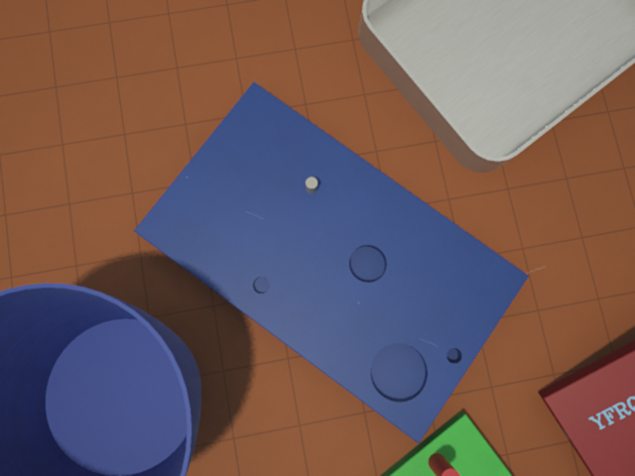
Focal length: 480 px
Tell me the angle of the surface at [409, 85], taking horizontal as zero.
89°
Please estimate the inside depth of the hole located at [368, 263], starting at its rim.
0.3 inches
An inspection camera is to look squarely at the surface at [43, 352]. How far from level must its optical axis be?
12°
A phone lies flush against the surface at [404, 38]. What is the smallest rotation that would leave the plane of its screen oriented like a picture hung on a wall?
90°
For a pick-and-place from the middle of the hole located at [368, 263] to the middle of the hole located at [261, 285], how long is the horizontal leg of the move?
2.5 inches
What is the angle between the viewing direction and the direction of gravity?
8°
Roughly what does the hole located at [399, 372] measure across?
1.3 inches
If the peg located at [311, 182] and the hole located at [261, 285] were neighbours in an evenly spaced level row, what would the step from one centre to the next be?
2.6 inches
